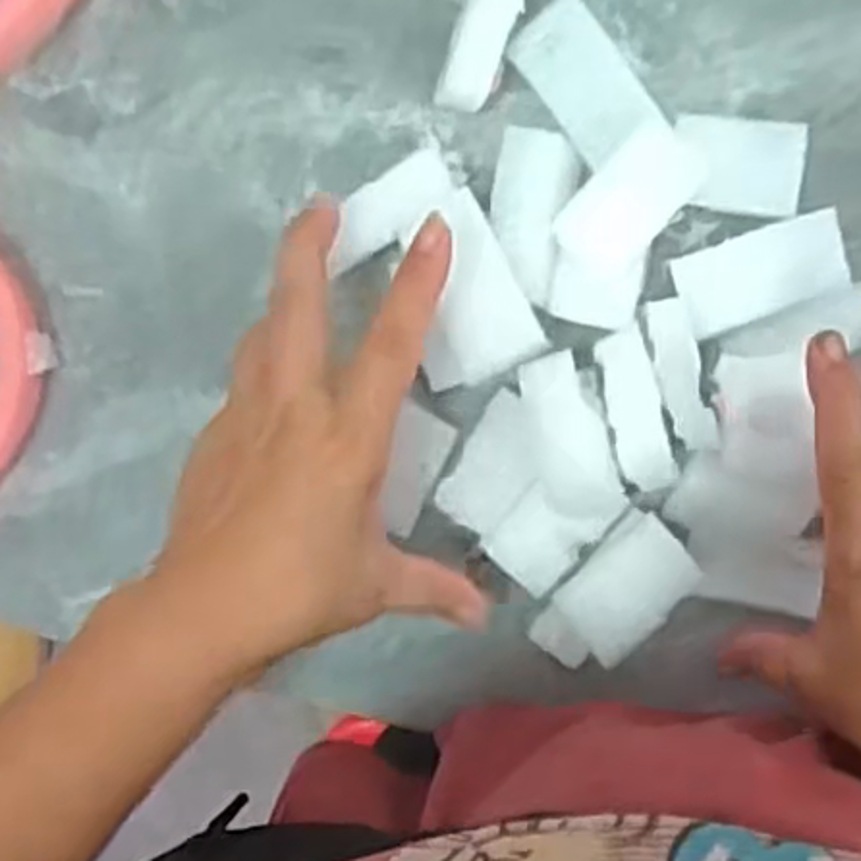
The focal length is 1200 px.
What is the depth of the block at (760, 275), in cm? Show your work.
Opposite edges: (681, 303), (843, 240)
Actual size ≈ 6.1 cm
Size in the image = √((843 - 681)² + (303 - 240)²) = 174 px
Distance = focal length × actual size / size in the image = 1200 × 6.1 / 174 = 42.1 cm
